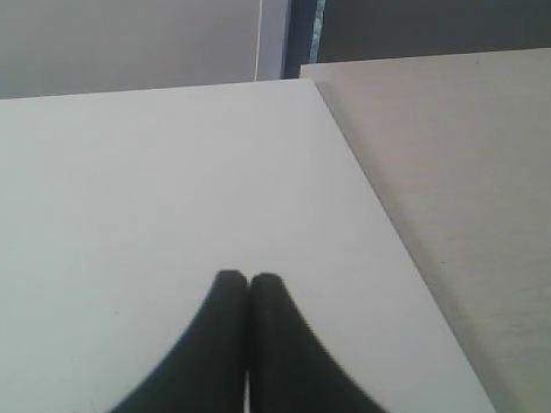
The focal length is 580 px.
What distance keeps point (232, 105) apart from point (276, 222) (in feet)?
0.705

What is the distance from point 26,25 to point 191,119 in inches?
13.39

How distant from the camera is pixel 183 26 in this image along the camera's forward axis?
89.6 cm

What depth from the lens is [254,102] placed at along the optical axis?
2.413ft

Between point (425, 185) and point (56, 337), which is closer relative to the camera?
point (56, 337)

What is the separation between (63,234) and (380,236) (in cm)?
30.9

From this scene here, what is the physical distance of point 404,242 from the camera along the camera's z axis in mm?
574

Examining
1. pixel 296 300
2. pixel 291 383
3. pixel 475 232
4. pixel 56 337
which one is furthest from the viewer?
pixel 475 232

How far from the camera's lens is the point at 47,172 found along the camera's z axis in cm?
62.0

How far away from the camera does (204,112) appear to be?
2.342ft

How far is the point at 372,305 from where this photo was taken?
515 mm

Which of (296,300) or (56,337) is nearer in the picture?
(296,300)

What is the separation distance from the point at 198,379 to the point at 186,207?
1.710ft

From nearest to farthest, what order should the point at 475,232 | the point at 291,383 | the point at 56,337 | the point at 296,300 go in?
the point at 291,383
the point at 296,300
the point at 56,337
the point at 475,232

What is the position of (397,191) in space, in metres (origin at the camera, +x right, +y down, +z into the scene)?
(0.130, -0.017, 0.627)

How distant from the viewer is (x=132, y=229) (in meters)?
0.565

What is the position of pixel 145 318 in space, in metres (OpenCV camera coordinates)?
(-0.110, 0.094, 0.493)

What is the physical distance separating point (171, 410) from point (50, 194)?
1.877 feet

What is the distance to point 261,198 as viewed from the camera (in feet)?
1.990

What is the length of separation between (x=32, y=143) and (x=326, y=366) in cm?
65.2

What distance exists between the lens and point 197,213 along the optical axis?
58.5 cm

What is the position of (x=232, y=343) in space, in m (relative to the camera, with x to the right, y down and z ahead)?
(-0.006, 0.020, 0.086)

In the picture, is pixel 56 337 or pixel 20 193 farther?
pixel 20 193
